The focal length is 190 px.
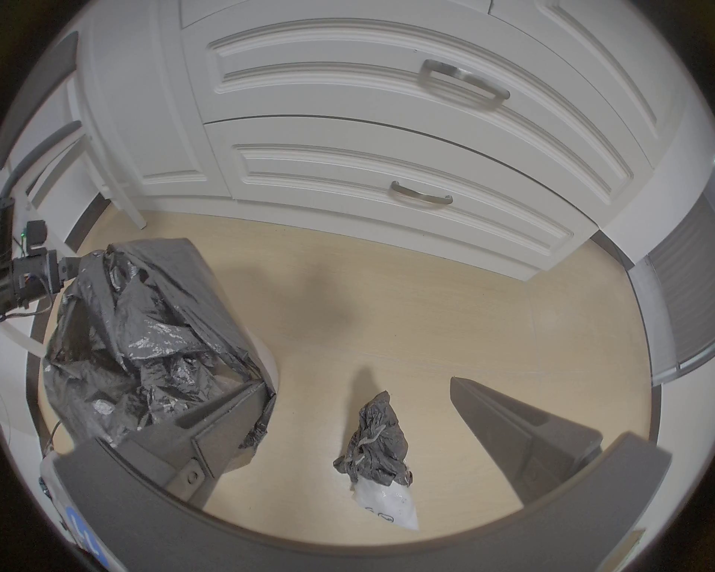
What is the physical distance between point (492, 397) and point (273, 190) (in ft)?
1.422

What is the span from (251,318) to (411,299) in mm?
325

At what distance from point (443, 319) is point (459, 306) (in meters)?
0.056

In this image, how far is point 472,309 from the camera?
0.397m

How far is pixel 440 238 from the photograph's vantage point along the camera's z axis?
39.4 cm

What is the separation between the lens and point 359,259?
1.401 feet

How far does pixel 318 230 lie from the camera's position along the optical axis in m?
0.446

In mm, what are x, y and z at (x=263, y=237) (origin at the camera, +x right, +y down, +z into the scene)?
(-229, -118, 431)

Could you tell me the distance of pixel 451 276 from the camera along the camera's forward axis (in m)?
0.431

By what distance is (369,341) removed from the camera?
1.138ft

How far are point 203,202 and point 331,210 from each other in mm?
362

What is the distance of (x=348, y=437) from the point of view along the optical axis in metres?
0.268

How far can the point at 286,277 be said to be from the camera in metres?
0.390

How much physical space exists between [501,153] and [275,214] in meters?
0.457

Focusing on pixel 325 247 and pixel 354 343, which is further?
pixel 325 247

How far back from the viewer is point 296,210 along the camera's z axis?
39.8cm

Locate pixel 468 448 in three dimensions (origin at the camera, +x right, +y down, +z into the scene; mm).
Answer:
(207, 304, 262)

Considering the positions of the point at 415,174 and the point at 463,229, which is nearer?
the point at 415,174

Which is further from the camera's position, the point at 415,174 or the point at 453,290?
the point at 453,290

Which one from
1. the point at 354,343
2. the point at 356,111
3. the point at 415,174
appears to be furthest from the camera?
the point at 354,343

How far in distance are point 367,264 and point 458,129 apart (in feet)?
0.982

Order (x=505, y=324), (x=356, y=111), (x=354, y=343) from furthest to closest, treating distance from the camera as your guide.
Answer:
(x=505, y=324)
(x=354, y=343)
(x=356, y=111)

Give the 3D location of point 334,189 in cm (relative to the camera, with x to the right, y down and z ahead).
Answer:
(-4.3, -17.7, 33.2)
